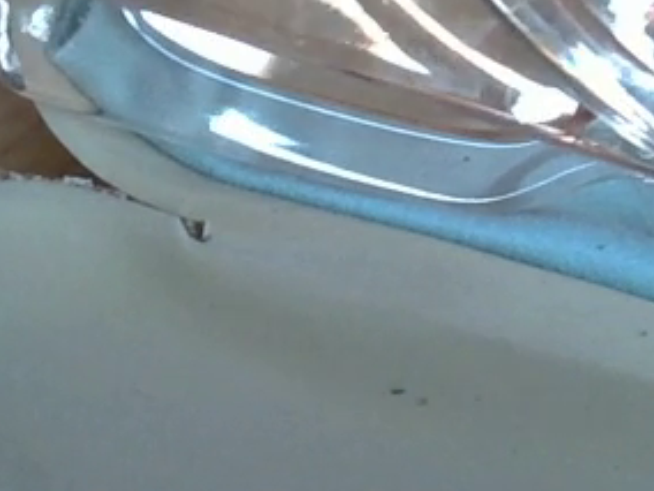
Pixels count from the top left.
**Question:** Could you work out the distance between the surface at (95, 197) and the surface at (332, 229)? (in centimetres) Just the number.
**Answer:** 2.8

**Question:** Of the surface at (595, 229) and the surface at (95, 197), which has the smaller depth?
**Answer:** surface at (95, 197)

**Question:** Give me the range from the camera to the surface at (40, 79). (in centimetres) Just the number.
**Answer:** 9.8

